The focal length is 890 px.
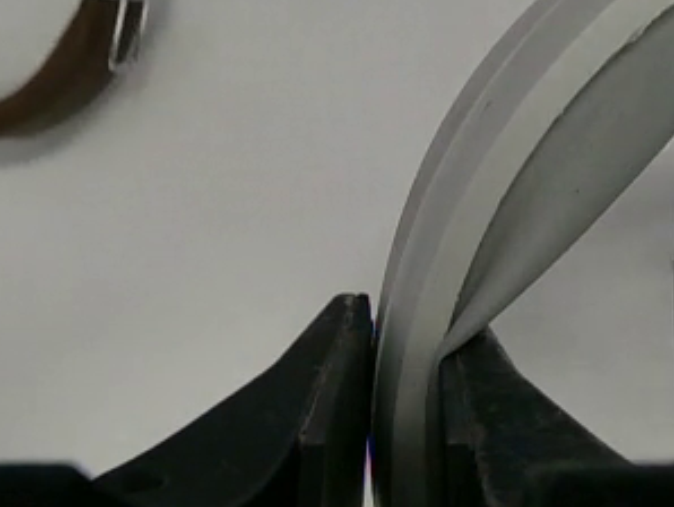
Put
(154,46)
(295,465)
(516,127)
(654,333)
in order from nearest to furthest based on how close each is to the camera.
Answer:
(295,465) → (516,127) → (654,333) → (154,46)

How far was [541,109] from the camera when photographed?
107 millimetres

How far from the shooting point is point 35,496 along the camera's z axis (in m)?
0.04

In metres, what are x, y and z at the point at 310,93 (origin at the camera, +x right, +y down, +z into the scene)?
(-0.009, -0.059, 0.327)

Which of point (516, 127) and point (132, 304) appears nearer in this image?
point (516, 127)

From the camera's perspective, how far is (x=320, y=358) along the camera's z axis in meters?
0.11

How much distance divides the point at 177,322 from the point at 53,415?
71mm

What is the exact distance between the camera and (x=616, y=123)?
116 millimetres

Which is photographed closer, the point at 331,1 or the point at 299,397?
the point at 299,397

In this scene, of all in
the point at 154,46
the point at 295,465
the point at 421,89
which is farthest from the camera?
the point at 154,46

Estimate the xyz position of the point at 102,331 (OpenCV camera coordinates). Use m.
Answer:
(-0.092, 0.031, 0.366)

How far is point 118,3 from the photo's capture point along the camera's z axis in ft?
1.04

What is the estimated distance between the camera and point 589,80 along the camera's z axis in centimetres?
11.0

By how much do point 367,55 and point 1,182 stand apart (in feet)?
0.54

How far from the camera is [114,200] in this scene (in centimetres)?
36.0

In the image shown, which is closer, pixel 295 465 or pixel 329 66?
pixel 295 465

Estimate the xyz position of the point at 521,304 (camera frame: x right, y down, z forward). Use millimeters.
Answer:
(64, 18, 303)

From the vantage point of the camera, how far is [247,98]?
0.34 m

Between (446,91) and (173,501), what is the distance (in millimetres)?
254

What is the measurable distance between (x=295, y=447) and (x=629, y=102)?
6.5cm

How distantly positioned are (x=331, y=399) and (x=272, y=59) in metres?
0.25

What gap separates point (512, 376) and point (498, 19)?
0.722ft

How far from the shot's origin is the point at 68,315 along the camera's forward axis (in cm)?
37.1
